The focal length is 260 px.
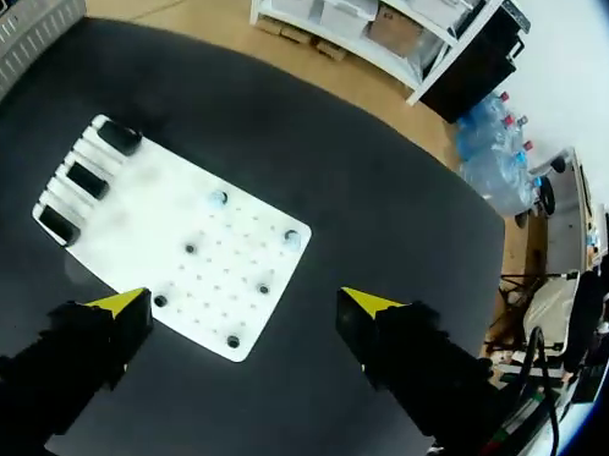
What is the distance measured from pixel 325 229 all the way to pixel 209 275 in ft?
0.439

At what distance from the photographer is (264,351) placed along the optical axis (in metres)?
0.245

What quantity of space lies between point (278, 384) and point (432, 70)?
1.633 metres

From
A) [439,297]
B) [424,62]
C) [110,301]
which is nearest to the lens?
[110,301]

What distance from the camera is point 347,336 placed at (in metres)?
0.101

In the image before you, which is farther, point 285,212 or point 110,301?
point 285,212

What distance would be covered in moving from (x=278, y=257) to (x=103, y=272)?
0.603ft

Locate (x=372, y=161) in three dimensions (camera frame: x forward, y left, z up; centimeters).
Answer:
(32.7, -9.2, 8.4)

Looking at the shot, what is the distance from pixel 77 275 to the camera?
19.5cm

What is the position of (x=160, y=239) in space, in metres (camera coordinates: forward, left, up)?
(0.227, 0.140, -0.013)

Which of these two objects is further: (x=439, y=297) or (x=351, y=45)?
(x=351, y=45)

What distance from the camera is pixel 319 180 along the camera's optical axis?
0.298m

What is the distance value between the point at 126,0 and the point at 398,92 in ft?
7.116

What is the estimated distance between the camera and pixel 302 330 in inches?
10.28

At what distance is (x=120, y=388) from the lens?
0.618ft

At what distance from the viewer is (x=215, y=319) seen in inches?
9.04

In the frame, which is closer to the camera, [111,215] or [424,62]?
[111,215]

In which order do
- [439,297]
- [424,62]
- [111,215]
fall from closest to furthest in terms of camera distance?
[111,215], [439,297], [424,62]

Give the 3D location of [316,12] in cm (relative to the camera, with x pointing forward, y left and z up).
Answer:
(114.8, -14.2, 125.8)

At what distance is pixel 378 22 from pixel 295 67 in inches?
24.12

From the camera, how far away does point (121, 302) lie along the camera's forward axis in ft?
0.240

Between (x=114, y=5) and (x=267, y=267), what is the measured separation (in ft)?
7.594

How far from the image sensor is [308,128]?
30.9 centimetres
